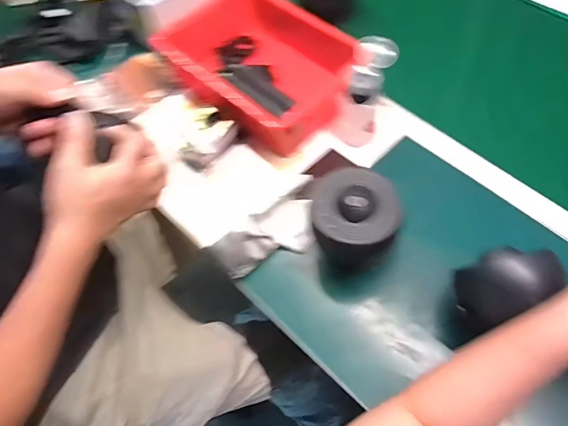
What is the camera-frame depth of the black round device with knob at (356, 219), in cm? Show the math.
Edge pixels: (353, 166), (353, 273)
Actual size parallel to the image plane ~ 13.3 cm
Apparent size = 273 - 166 = 107 px
Focal length ~ 400 px
Depth = focal length * actual size / apparent size = 400 * 13.3 / 107 = 49.7 cm
